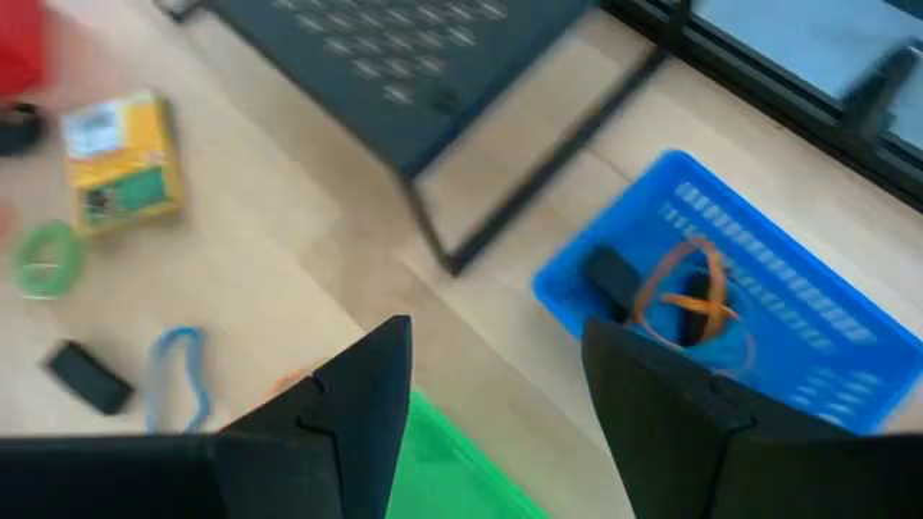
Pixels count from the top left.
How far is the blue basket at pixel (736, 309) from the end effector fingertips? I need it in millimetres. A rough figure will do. 213 mm
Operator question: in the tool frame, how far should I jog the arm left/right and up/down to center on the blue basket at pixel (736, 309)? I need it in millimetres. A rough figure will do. right 146 mm; down 64 mm
